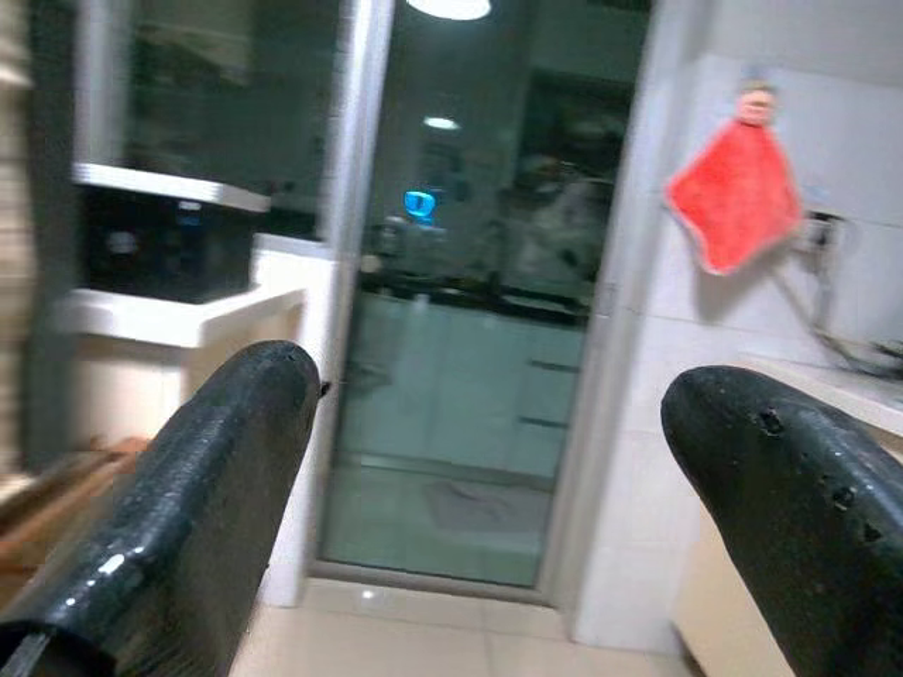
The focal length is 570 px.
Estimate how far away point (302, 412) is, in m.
0.096
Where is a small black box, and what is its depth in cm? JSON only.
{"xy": [164, 236], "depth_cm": 76.2}
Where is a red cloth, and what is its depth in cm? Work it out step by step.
Position in the image: (735, 198)
Edge pixels: (704, 149), (768, 246)
Apparent size = √((768 − 704)² + (246 − 149)²) = 116 px
Actual size ≈ 19.4 cm
Distance = focal length × actual size ÷ apparent size = 570 × 19.4 ÷ 116 = 95.3 cm
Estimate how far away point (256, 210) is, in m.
0.867
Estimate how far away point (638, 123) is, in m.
1.094
